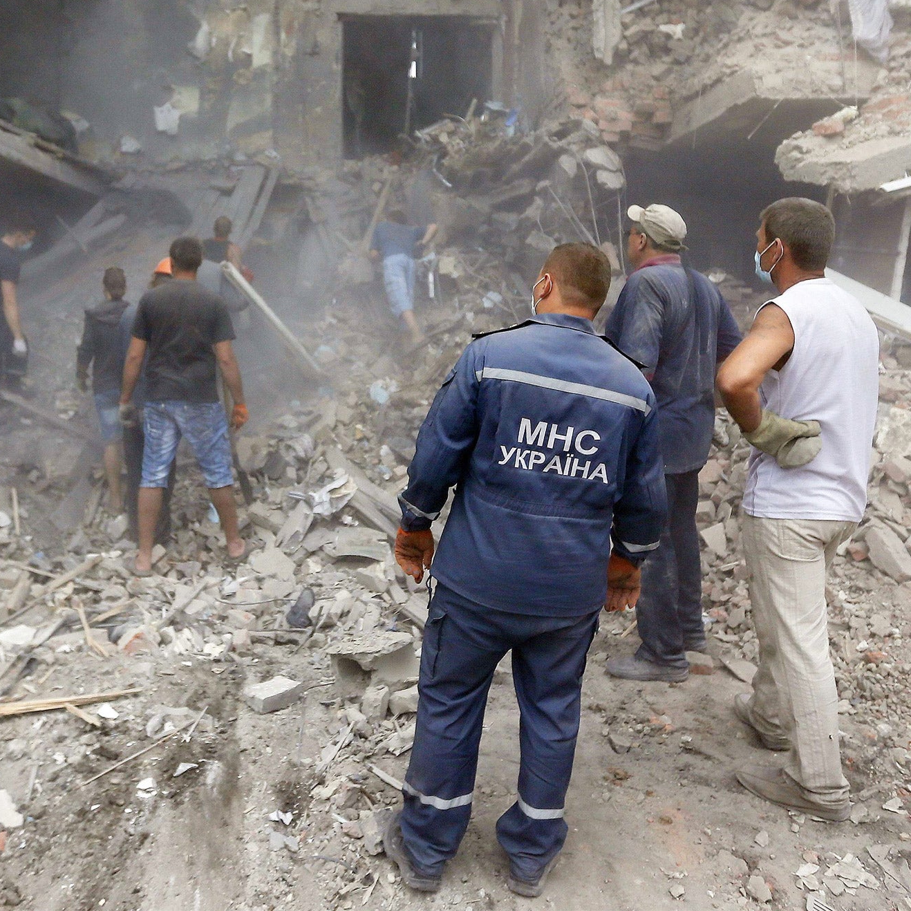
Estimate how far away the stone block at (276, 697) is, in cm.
339.1
